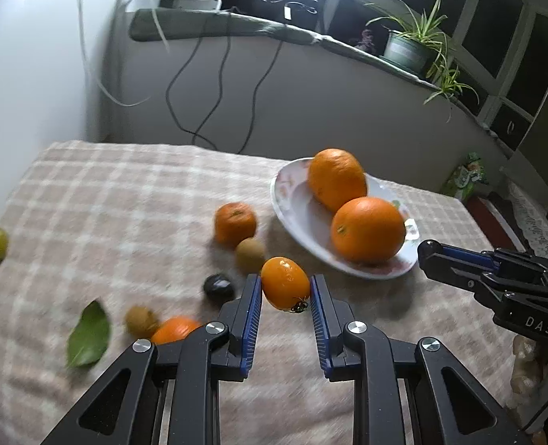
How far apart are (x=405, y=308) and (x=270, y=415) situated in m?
0.168

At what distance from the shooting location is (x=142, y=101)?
0.469 meters

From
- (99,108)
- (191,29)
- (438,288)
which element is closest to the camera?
(438,288)

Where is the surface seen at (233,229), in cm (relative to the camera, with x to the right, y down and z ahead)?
(-3.3, 0.6, 20.1)

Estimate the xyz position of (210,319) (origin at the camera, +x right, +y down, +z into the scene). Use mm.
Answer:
(-47, 72, 167)

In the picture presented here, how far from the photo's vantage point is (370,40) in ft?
3.108

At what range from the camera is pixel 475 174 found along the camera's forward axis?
0.681 meters

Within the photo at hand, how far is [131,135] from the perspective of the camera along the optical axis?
0.527 metres

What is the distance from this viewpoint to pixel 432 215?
36.2 cm

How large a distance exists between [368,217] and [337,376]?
152 millimetres

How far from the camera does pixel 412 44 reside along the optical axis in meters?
0.473

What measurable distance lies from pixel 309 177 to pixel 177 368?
0.229 meters

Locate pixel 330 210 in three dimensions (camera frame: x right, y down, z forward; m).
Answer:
(0.066, -0.014, 0.282)

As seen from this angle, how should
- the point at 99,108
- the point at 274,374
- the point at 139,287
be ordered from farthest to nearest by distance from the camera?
the point at 99,108, the point at 139,287, the point at 274,374

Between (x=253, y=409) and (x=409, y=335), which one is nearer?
(x=253, y=409)

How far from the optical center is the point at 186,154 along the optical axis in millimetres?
296

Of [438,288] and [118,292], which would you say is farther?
[438,288]

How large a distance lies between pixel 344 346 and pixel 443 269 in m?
0.112

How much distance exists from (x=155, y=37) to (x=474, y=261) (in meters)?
0.630

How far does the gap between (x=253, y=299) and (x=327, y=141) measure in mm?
620

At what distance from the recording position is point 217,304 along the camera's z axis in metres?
0.171

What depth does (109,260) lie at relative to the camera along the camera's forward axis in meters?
0.172

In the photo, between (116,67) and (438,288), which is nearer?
(438,288)
